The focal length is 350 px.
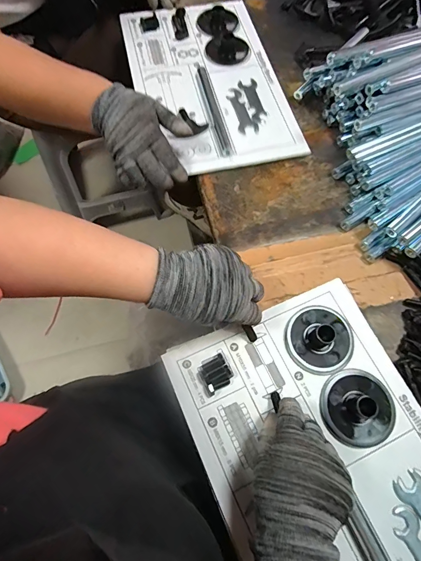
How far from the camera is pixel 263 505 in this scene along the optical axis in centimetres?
27.7

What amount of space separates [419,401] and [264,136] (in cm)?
39.4

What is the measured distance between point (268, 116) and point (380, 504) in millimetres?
509

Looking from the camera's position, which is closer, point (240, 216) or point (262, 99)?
point (240, 216)

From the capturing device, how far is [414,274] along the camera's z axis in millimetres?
440

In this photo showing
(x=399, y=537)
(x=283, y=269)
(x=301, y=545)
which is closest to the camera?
(x=301, y=545)

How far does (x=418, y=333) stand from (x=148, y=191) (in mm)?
988

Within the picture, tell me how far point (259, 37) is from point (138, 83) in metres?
0.241

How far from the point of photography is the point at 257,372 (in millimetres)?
380

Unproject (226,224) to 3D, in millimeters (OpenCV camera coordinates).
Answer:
(21, -74, 466)

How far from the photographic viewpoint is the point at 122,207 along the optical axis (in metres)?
1.207

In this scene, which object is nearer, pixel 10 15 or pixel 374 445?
pixel 374 445

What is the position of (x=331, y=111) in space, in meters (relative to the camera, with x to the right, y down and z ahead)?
(0.178, -0.248, 0.522)

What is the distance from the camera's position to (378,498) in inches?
13.34

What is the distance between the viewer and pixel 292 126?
0.529 m

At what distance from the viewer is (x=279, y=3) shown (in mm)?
676

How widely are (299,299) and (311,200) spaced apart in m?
0.155

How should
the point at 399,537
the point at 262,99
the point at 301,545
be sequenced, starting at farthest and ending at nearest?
the point at 262,99 > the point at 399,537 > the point at 301,545

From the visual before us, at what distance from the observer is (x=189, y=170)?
492 mm

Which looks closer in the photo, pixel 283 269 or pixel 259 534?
pixel 259 534

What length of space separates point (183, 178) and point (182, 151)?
0.189 ft

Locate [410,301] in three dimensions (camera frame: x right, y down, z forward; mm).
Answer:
(238, 25, 426)

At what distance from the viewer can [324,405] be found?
1.200 ft
